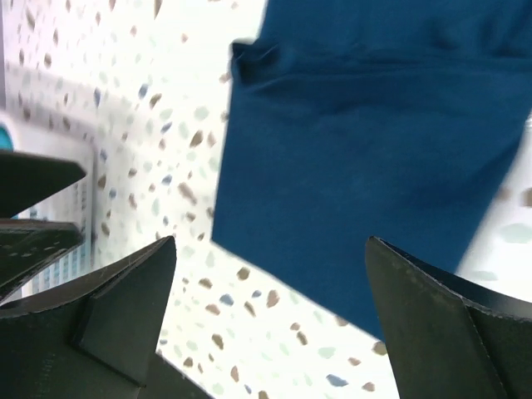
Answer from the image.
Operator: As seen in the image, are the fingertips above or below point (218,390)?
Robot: above
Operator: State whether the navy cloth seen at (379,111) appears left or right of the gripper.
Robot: right
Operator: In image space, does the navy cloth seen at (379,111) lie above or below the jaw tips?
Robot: above
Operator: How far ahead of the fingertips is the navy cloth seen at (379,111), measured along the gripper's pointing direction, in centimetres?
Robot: 11.2 centimetres
